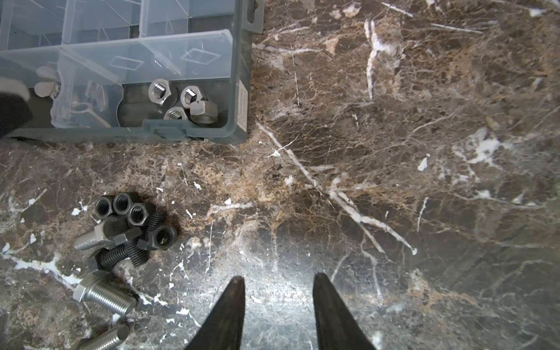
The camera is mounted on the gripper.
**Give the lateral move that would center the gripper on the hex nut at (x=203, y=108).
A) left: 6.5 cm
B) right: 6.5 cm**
A)

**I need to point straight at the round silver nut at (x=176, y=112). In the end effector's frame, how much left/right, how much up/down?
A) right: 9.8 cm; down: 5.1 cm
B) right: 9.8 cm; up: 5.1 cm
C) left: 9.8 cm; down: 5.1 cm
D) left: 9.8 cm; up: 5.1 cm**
D)

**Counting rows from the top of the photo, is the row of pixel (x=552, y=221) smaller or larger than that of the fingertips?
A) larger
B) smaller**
B)

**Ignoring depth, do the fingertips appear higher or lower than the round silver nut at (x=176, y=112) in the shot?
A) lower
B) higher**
A)

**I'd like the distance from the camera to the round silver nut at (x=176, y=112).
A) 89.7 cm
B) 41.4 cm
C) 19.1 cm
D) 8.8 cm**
C)

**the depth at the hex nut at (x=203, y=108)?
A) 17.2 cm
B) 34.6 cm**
A)

